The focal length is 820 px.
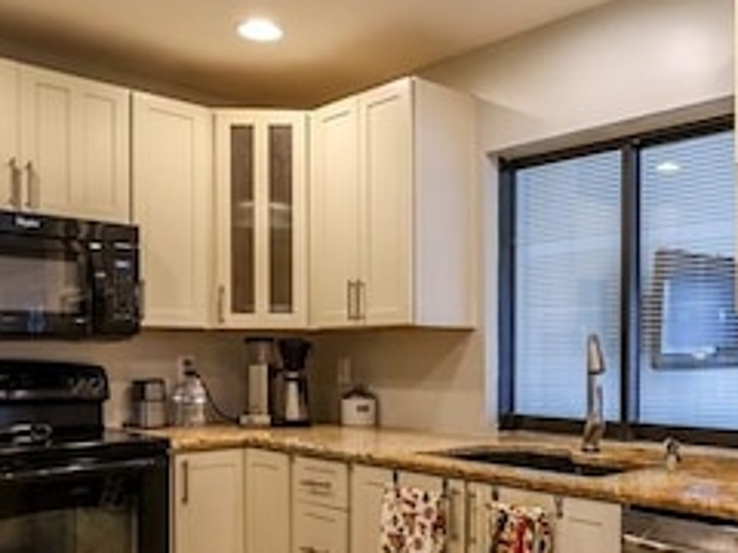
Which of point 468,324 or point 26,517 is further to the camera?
point 468,324

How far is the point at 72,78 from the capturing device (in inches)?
134

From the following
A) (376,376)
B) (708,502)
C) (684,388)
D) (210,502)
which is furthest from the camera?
(376,376)

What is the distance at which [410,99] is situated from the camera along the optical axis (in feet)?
10.5

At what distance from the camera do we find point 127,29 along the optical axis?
345 centimetres

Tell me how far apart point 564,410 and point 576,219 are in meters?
0.74

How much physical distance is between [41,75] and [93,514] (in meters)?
1.60

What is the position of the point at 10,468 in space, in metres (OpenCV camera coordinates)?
(-1.08, 0.62, 2.76)

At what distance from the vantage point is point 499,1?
2.95 m

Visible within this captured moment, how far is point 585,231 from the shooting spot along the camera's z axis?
307cm

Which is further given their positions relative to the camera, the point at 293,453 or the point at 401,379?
the point at 401,379

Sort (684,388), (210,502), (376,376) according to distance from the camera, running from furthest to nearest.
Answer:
(376,376) > (210,502) > (684,388)

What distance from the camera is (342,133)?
3.53 metres

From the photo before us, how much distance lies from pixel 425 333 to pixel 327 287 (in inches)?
18.0

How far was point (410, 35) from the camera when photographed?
10.9ft

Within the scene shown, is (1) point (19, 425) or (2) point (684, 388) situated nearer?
(2) point (684, 388)

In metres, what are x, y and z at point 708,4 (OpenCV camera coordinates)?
(1.09, -0.85, 2.54)

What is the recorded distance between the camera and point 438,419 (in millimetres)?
3453

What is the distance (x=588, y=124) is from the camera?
9.49ft

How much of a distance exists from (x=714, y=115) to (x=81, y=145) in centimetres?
232

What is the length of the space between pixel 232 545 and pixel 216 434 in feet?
1.43

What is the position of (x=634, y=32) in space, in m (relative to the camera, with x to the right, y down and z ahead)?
(0.92, -0.82, 2.78)

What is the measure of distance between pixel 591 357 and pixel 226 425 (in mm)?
1868
